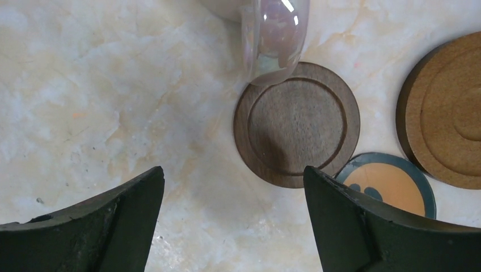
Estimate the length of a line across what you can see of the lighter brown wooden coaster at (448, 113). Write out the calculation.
Real size ≈ 9.0 cm
Opposite edges: (438, 49), (438, 179)
Size in the image = 179 - 49 = 130 px
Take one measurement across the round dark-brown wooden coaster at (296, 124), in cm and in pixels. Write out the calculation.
Real size ≈ 9.0 cm
Opposite edges: (238, 153), (355, 101)
Size in the image = √((355 - 238)² + (153 - 101)²) = 128 px
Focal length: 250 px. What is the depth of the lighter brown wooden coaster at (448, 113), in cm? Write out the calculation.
Distance from the camera = focal length · real size / size in the image = 250 · 9.0 / 130 = 17.3 cm
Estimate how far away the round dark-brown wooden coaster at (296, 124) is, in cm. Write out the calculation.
Distance from the camera = focal length · real size / size in the image = 250 · 9.0 / 128 = 17.6 cm
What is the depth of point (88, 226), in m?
0.072
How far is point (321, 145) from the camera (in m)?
0.177
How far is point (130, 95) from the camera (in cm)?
17.7
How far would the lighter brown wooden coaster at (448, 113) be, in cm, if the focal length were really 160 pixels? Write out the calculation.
Distance from the camera = focal length · real size / size in the image = 160 · 9.0 / 130 = 11.1 cm
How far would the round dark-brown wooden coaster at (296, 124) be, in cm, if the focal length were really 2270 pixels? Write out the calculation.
Distance from the camera = focal length · real size / size in the image = 2270 · 9.0 / 128 = 159.6 cm
